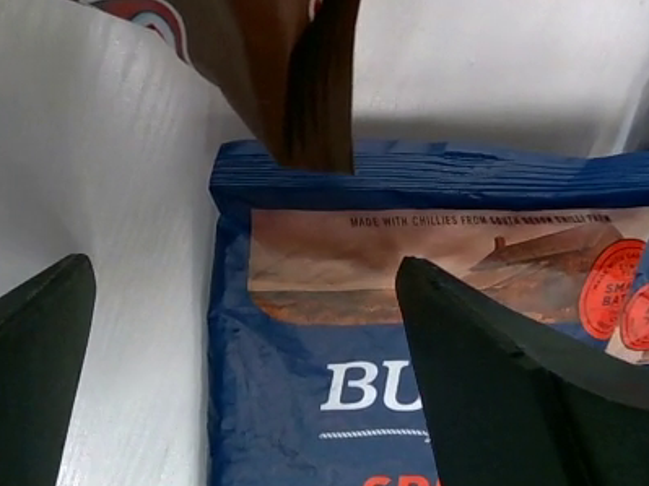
Find the depth of the surface at (x=209, y=360). Answer: The range from the camera to the surface at (x=209, y=360) is 17.3 cm.
Tell me how far into the scene the surface at (x=620, y=122) sits, measured from the camera. Answer: The distance from the camera to the surface at (x=620, y=122) is 20.3 cm.
Which of the surface at (x=583, y=374) and the surface at (x=103, y=121) is the camera farther from? Answer: Between the surface at (x=583, y=374) and the surface at (x=103, y=121), the greater distance from the camera belongs to the surface at (x=103, y=121).
Measure the straight-line distance from the surface at (x=620, y=122) to the surface at (x=638, y=83). Answer: Measured in 3D, the distance from the surface at (x=620, y=122) to the surface at (x=638, y=83) is 1.3 cm.
what depth is the surface at (x=259, y=363) at Answer: The estimated depth of the surface at (x=259, y=363) from the camera is 17.2 cm.
Between the surface at (x=103, y=121) and the surface at (x=552, y=473), how far is it? Answer: Going straight from the surface at (x=552, y=473) to the surface at (x=103, y=121) covers 10.9 cm.
Report the depth value at the surface at (x=638, y=83). Answer: In camera coordinates, the surface at (x=638, y=83) has a depth of 20.0 cm.
